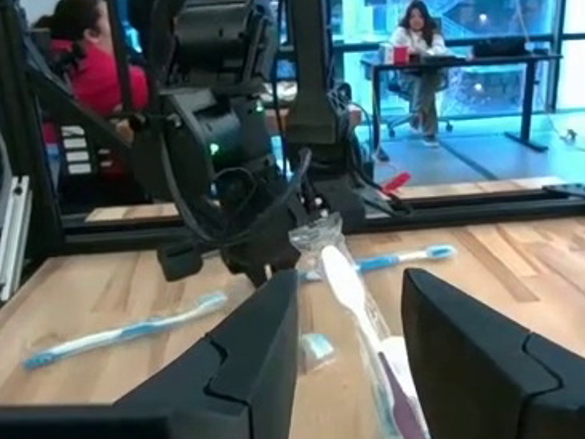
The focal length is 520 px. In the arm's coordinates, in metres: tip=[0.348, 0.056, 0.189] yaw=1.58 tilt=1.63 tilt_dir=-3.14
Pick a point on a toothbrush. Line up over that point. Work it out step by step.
Toothbrush: pixel (211, 302)
Spot straight below the gripper: below the picture
Error right in the picture ≈ -0.125 m
Error up in the picture ≈ 0.367 m
Picture right, in the arm's axes = (cos(yaw), sin(yaw)) = (cos(1.58), sin(1.58)) = (-0.009, 1.000)
Picture up, in the arm's axes = (-sin(yaw), cos(yaw)) = (-1.000, -0.009)
Move = error right × picture right + error up × picture up = -0.125 × (-0.009, 1.000) + 0.367 × (-1.000, -0.009) = (-0.366, -0.128) m
New position = tip + move = (0.348, 0.056) + (-0.366, -0.128) = (-0.018, -0.072) m
Length of the move = √((-0.366)² + (-0.128)²) = 0.388 m
Already lined up (within 0.02 m)? 0.388 ≥ 0.02, so no
